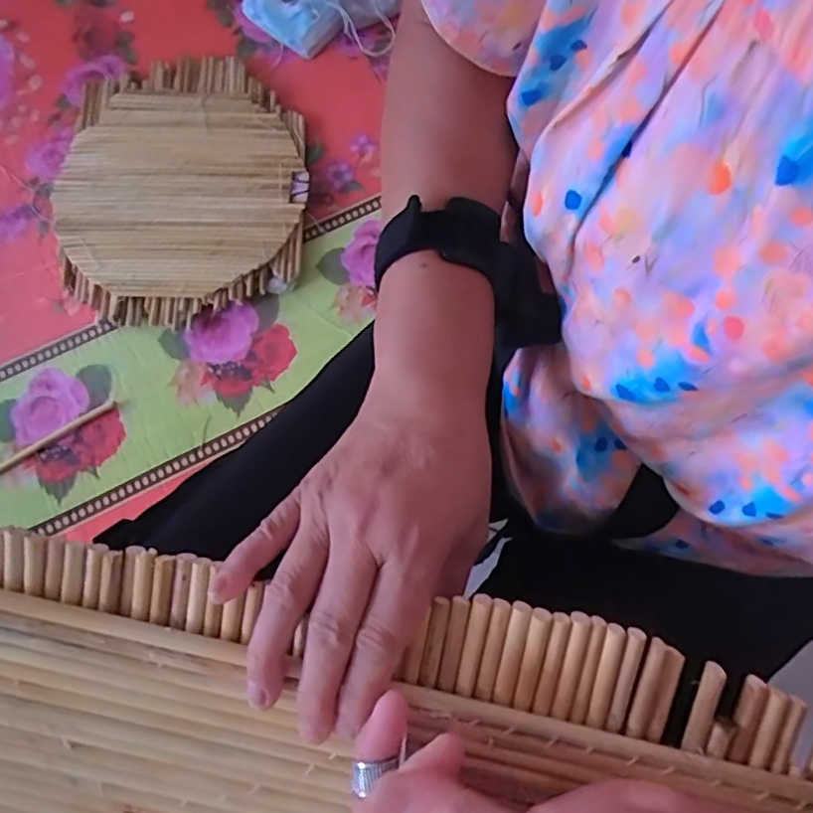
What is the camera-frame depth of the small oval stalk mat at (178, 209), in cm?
79.4
